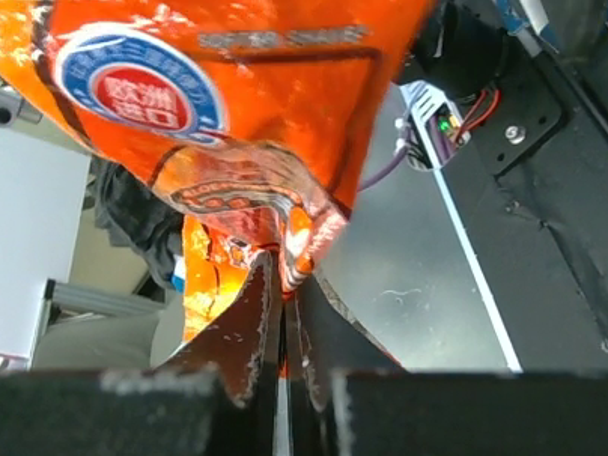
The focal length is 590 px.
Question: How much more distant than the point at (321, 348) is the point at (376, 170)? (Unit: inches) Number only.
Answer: 19

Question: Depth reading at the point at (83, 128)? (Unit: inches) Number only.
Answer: 4

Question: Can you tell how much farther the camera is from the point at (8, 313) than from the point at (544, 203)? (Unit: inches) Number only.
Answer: 66

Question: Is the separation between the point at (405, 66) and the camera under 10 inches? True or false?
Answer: false

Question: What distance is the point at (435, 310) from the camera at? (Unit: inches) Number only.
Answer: 18

